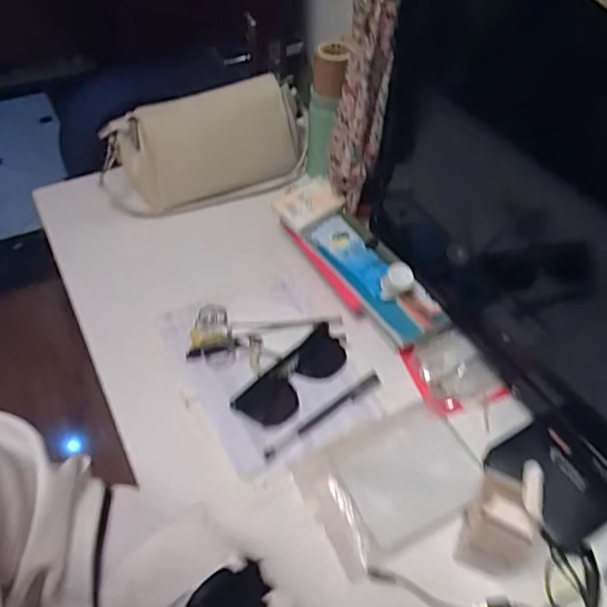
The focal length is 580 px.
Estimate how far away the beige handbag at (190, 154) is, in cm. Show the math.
Endpoints: (98, 179), (307, 125)
Actual size ≈ 26.8 cm
Size in pixels = √((307 − 98)² + (179 − 125)²) = 216 px
Depth = focal length × actual size ÷ size in pixels = 580 × 26.8 ÷ 216 = 72.0 cm
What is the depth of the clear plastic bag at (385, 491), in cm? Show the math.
Endpoints: (319, 524), (465, 441)
Actual size ≈ 14.9 cm
Size in pixels = √((465 − 319)² + (524 − 441)²) = 168 px
Depth = focal length × actual size ÷ size in pixels = 580 × 14.9 ÷ 168 = 51.4 cm
